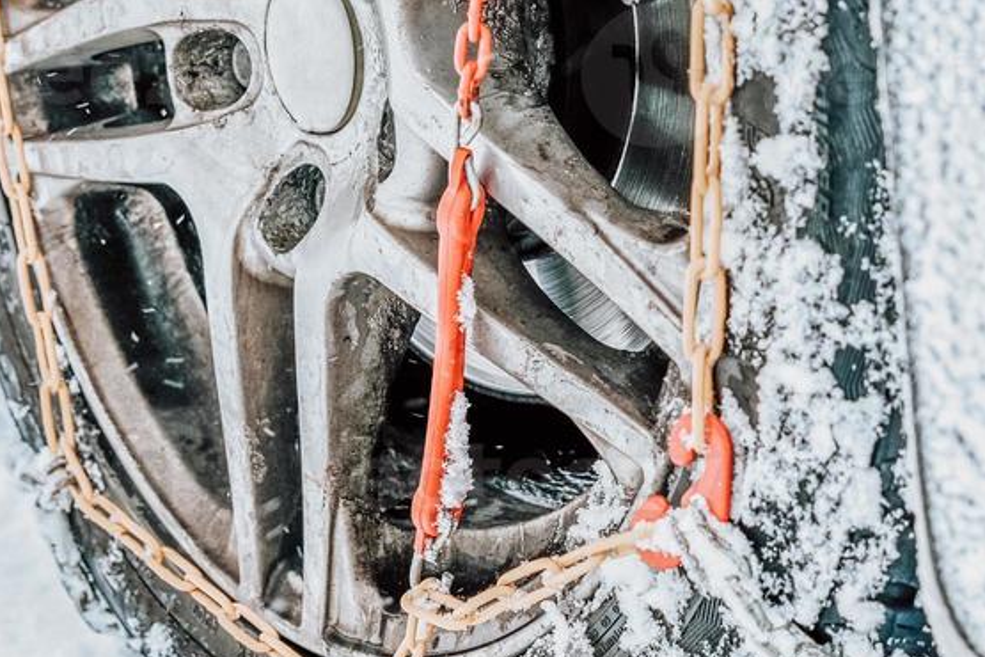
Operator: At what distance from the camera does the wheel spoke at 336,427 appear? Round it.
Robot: 87 cm
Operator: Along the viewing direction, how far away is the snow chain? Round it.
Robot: 78 cm
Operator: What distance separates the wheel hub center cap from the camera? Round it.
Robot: 84 cm
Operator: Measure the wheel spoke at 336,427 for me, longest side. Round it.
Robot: 16 cm
